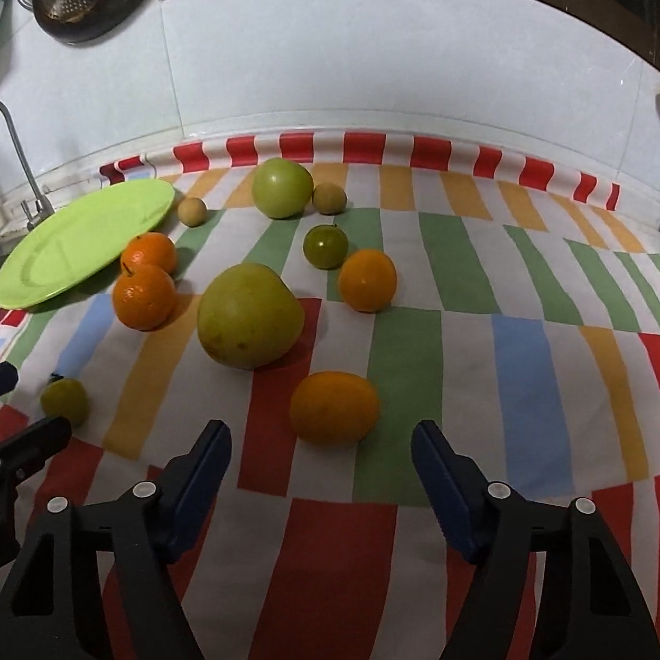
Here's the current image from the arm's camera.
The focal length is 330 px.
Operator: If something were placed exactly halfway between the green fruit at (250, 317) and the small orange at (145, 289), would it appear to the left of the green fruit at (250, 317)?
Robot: yes
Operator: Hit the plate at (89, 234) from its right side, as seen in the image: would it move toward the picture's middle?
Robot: no
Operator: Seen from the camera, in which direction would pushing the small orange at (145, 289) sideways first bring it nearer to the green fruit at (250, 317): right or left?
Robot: right
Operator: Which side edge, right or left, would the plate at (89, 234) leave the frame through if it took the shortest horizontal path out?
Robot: left
